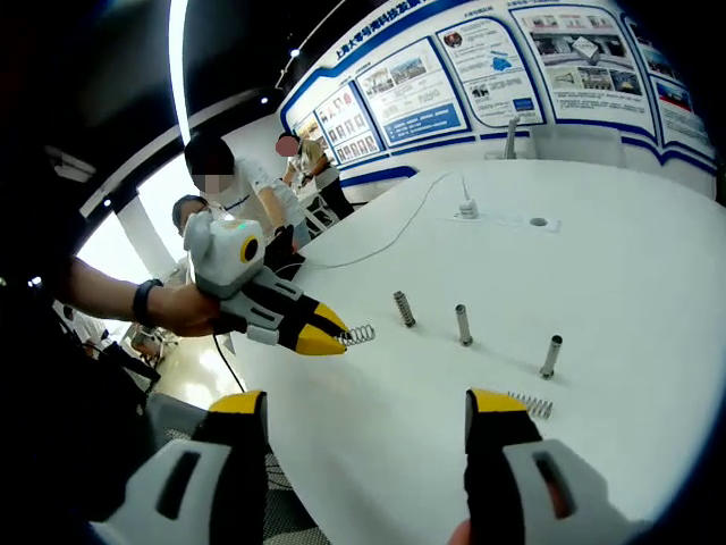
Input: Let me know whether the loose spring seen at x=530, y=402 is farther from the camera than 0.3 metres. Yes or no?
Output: no
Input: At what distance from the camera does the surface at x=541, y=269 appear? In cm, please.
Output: about 29.6 centimetres
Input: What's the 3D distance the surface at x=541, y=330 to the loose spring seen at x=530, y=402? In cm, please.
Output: about 9.5 centimetres
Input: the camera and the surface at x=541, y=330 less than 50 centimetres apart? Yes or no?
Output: yes
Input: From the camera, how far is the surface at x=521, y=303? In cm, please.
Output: about 27.1 centimetres
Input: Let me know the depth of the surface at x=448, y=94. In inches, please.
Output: about 64.0 inches
